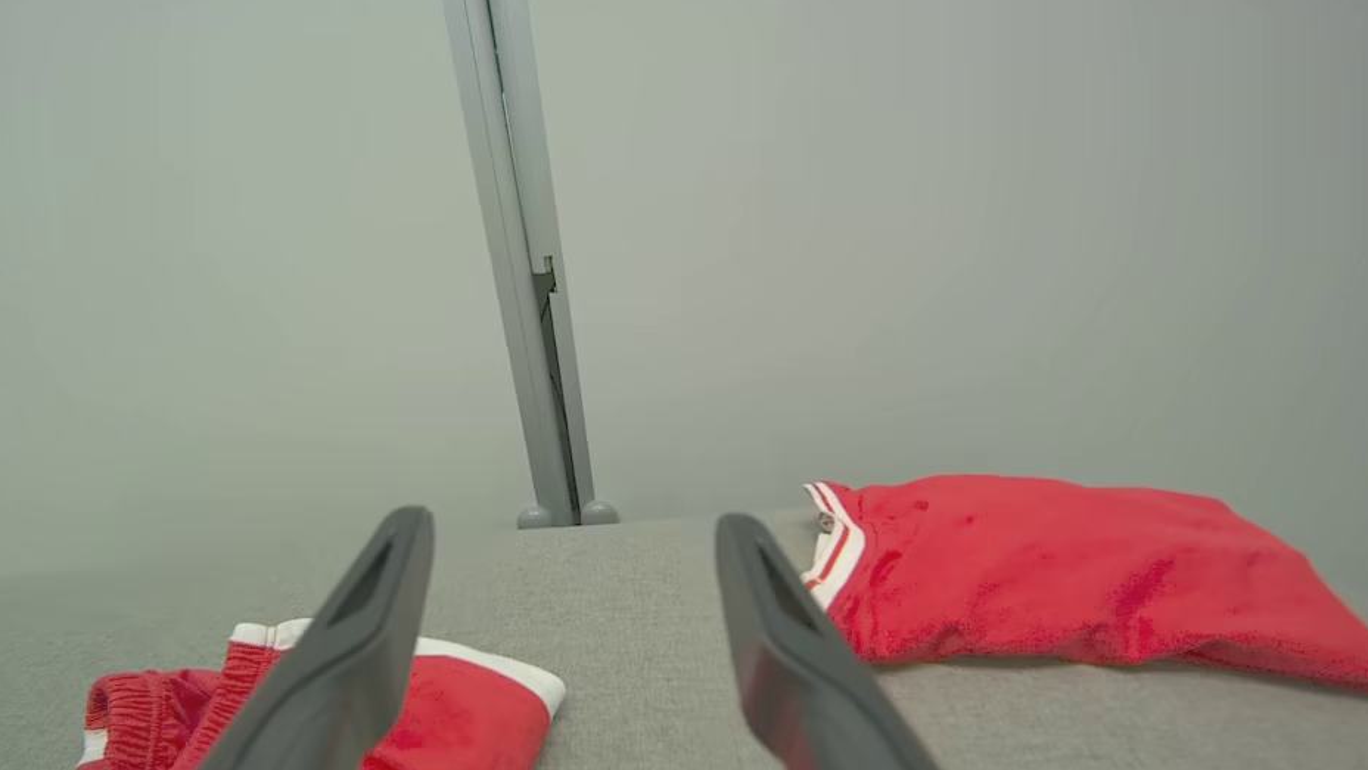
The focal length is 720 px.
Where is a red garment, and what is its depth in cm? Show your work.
Location: (976, 564)
Edge pixels: (816, 562), (1332, 592)
Span in the image = √((1332 - 816)² + (592 - 562)²) = 517 px
Actual span ≈ 21.4 cm
Distance = focal length · actual span / span in the image = 720 · 21.4 / 517 = 29.8 cm
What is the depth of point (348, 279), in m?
0.708
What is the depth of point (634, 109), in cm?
62.5
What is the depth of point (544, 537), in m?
0.476
